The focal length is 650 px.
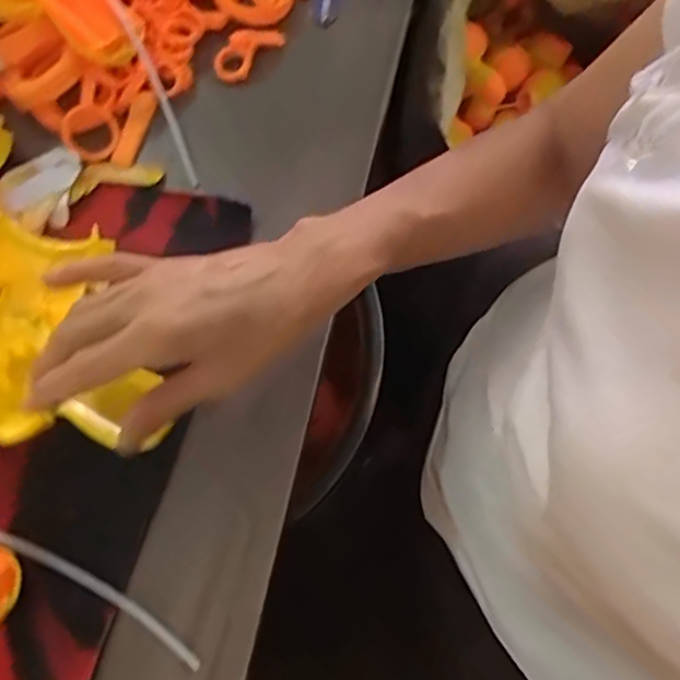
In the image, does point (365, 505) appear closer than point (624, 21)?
Yes

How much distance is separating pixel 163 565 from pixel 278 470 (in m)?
0.076

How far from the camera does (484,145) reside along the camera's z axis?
371 millimetres

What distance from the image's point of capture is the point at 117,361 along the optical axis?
0.297 metres

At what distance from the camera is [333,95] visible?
440 millimetres

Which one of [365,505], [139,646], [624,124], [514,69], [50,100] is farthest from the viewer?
[514,69]

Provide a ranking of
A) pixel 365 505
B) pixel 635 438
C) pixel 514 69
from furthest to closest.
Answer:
pixel 514 69 > pixel 365 505 > pixel 635 438

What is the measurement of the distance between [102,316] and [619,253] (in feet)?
0.754

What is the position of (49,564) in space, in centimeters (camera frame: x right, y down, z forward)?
(-15.1, 11.7, 33.7)

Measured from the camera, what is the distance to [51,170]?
1.361ft

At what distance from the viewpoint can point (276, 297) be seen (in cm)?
30.4

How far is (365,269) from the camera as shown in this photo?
31.9cm

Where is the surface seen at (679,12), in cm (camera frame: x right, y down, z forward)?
(15.8, -15.3, 30.3)

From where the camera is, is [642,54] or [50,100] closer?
[642,54]

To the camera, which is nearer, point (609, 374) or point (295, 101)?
point (609, 374)

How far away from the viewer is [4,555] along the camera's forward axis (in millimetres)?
328

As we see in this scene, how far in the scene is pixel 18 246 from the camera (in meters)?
0.382

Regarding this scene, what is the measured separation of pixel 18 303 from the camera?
0.379 meters

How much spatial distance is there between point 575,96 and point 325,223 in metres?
0.169

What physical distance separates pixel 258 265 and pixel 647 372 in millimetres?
175

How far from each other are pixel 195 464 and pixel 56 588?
0.306ft

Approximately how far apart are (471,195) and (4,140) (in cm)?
30.1

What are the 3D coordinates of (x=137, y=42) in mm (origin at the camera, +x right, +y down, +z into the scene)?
(-130, -191, 416)
